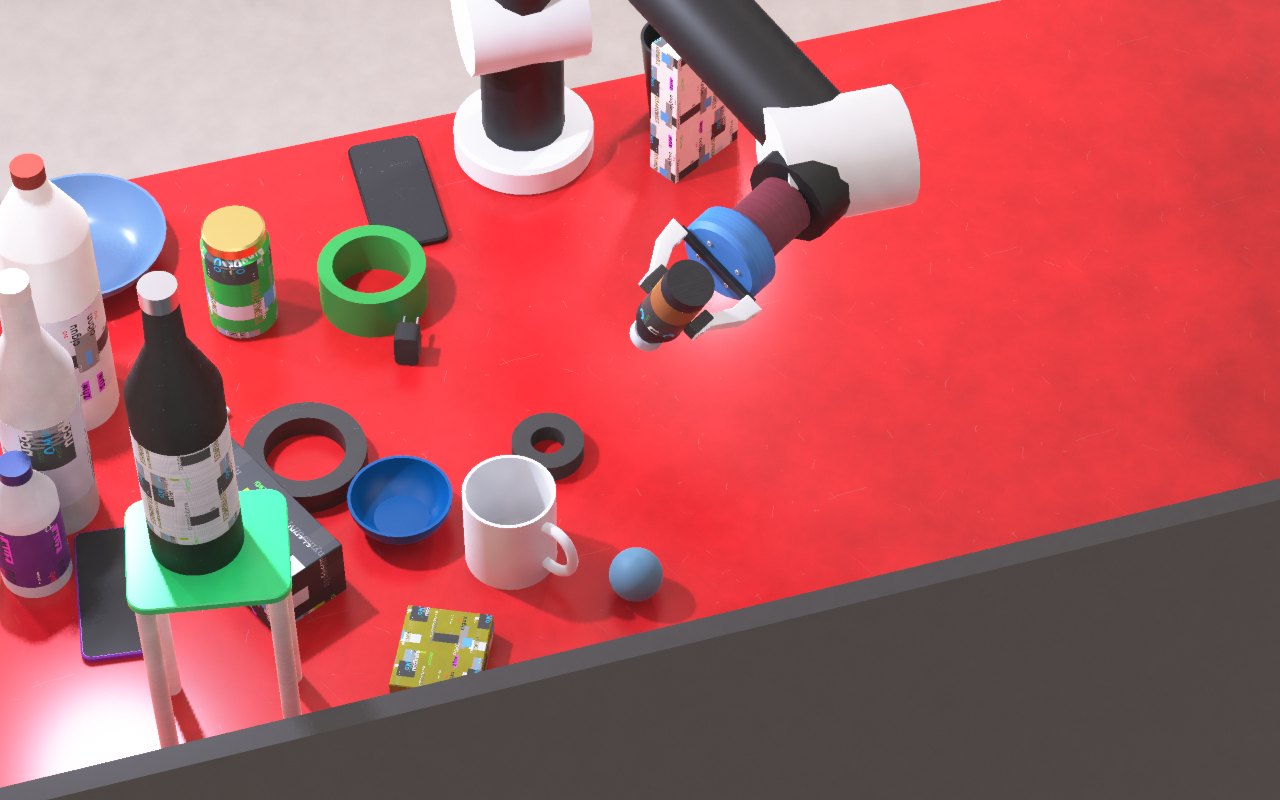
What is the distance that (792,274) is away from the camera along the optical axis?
309.3 cm

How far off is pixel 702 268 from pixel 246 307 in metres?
0.574

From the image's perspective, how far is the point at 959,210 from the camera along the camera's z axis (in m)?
3.152

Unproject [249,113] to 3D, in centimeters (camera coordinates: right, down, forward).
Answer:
(-56.3, -41.3, 455.0)

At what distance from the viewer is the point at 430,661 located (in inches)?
108.31

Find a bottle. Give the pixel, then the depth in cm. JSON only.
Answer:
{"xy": [181, 440], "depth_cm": 240.5}

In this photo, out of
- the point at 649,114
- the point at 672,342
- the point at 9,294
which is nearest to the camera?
the point at 9,294

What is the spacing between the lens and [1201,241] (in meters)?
3.126

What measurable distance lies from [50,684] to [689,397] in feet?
2.153

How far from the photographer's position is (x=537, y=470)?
9.256 ft

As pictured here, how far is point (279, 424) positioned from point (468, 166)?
0.383 meters

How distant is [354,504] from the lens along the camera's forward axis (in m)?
2.871

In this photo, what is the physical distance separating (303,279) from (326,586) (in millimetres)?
398

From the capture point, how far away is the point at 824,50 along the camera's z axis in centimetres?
330.3

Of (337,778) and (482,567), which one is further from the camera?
(482,567)

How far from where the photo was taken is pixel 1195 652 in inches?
101.73

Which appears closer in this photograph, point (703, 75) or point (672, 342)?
point (703, 75)

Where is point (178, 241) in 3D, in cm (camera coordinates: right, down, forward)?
(-45.6, -15.7, 311.6)
